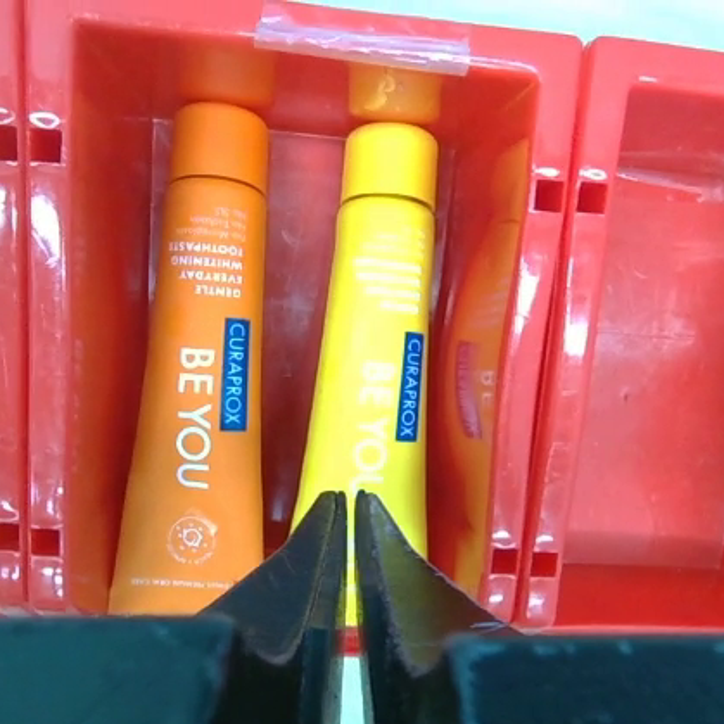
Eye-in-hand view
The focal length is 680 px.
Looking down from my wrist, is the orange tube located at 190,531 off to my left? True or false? True
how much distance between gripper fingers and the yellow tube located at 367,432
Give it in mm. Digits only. 50
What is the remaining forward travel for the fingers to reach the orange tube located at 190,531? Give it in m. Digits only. 0.020
